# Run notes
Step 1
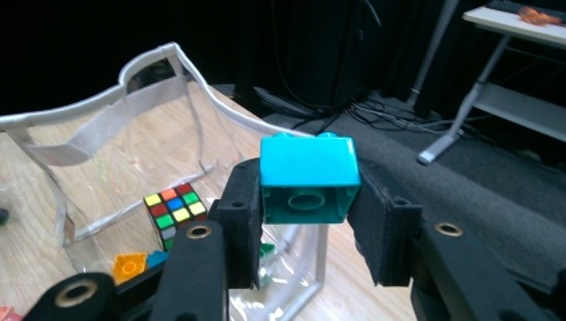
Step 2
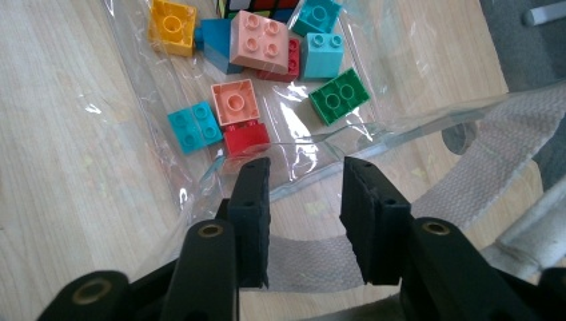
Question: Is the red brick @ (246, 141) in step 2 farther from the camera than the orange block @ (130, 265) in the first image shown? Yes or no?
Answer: no

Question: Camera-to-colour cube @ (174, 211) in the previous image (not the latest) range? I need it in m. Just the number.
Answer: 0.322

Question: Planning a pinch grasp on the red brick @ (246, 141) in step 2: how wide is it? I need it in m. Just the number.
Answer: 0.033

